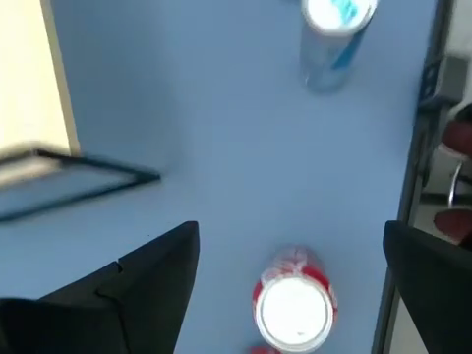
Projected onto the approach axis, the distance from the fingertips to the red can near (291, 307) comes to 9.3 centimeters.
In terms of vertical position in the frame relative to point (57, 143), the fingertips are further down.
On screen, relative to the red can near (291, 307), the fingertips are higher.
